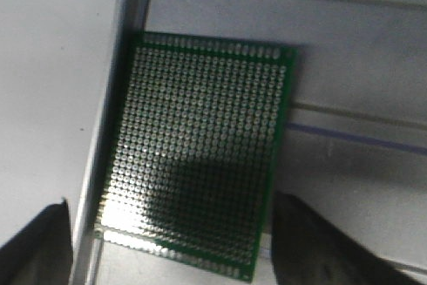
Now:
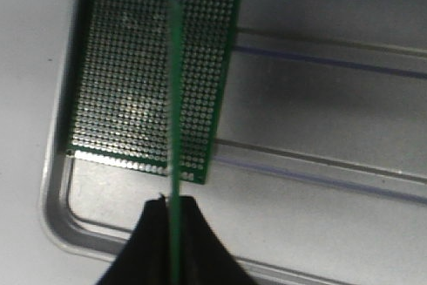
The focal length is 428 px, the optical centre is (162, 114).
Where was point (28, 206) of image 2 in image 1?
out of view
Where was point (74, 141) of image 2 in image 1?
[103, 221]
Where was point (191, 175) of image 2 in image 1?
[236, 271]
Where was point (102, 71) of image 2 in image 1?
[137, 144]
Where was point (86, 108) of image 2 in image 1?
[119, 185]
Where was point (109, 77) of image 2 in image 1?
[144, 151]
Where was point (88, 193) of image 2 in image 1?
[117, 282]
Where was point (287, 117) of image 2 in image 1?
[351, 209]
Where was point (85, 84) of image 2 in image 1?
[119, 159]
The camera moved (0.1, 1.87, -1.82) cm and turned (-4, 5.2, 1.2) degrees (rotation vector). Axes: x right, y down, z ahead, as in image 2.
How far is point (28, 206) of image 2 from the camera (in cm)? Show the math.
Match in image 1: out of view, so can't triangulate
Estimated depth: about 19.3 cm
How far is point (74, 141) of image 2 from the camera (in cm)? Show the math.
Match in image 1: (103, 221)
Lens distortion: small
Without the rotation = (103, 221) rotated by (4, -5.2, -1.2) degrees = (66, 193)
Disparity in y = 193 - 141 = 52 px
Pixels from centre = 193 - 114 = 79 px
Depth = (focal length * move down - pixels from centre * move ahead) / disparity = (428 * 1.87 - 79 * (-1.82)) / 52 = (800.36 - (-143.78)) / 52 = 944.14 / 52 = 18.2 cm
